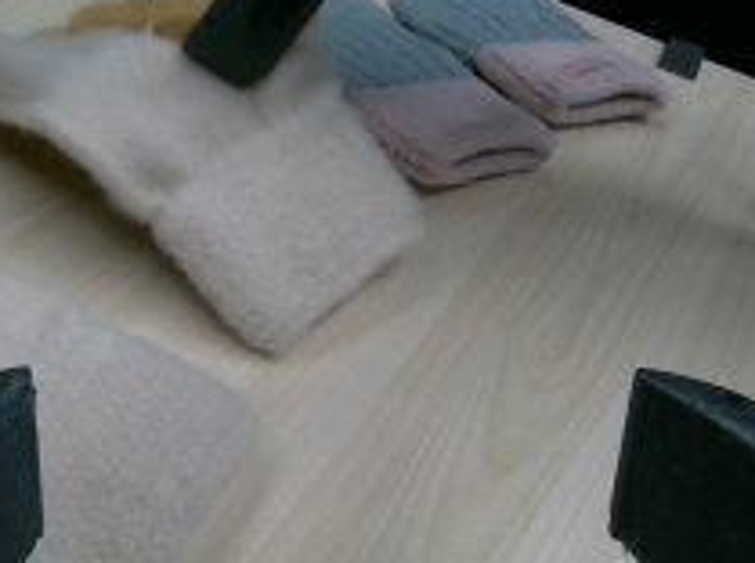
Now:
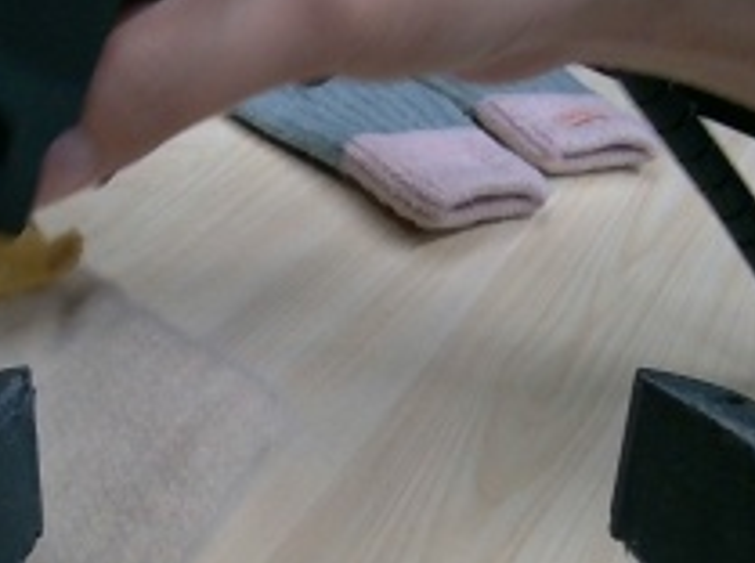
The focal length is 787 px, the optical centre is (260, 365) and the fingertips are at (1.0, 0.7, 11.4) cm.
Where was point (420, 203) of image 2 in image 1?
[420, 159]
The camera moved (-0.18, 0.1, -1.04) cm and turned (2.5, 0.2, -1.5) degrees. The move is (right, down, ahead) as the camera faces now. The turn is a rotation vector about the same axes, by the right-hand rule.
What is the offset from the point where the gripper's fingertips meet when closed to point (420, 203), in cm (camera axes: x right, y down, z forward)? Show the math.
In image 1: (420, 159)
Lens distortion: small
Corrected for the turn = (420, 159) rotated by (-2.5, -0.2, 1.5) degrees = (420, 200)
Disparity in y = 200 - 203 = -3 px, too small to triangulate
Estimated depth ≈ 28.8 cm
Right of the camera = (x - centre x) * depth / focal length = (420 - 260) * 28.8 / 787 = 5.9 cm
Down from the camera = (y - centre y) * depth / focal length = (203 - 365) * 28.8 / 787 = -5.9 cm
From the fingertips = (right, down, depth) - fingertips = (5.9, -5.9, 28.8) - (1.0, 0.7, 11.4) = (4.9, -6.6, 17.4) cm
Between the fingers? no
